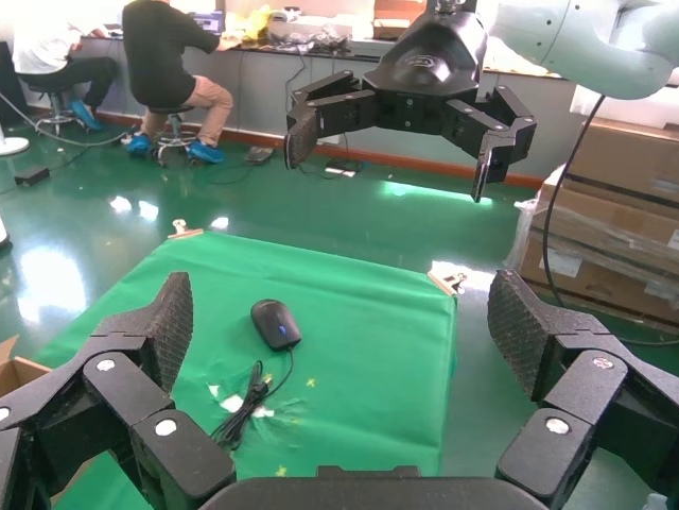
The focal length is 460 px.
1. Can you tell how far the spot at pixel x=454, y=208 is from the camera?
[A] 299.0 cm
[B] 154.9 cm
[A] 299.0 cm
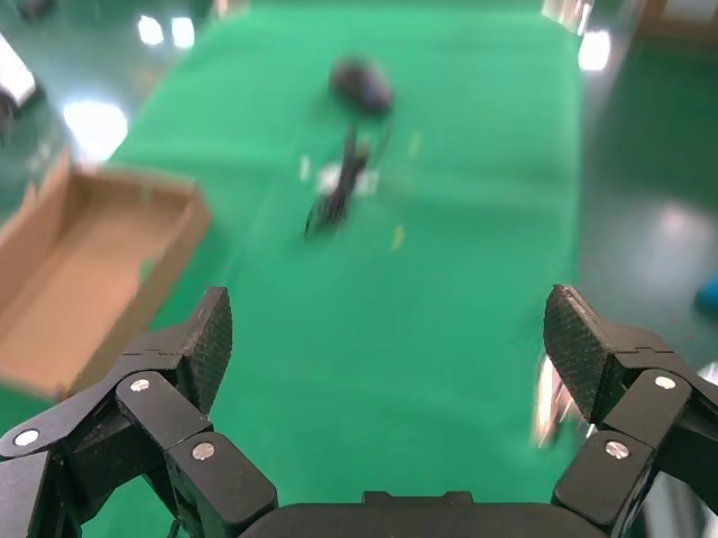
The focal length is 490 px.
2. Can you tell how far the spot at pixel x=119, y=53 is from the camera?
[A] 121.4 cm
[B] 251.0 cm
[B] 251.0 cm
